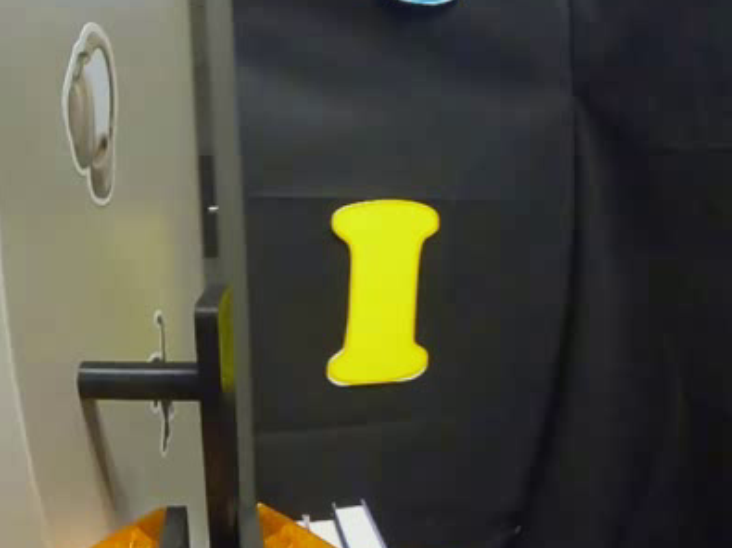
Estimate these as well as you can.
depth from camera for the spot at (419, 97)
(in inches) 31.9 in
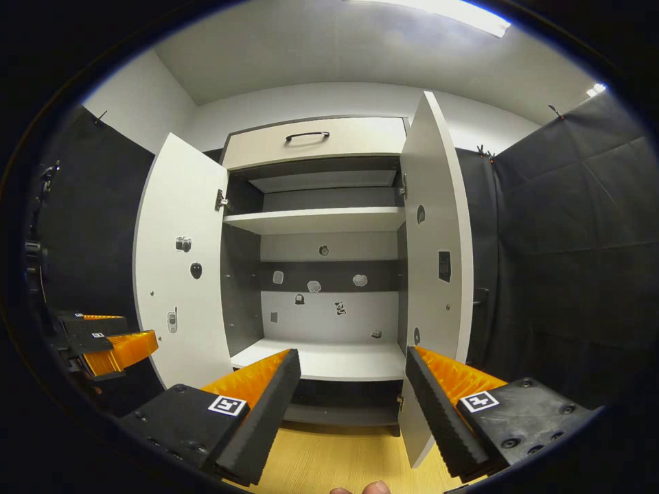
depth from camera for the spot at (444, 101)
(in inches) 49.3 in
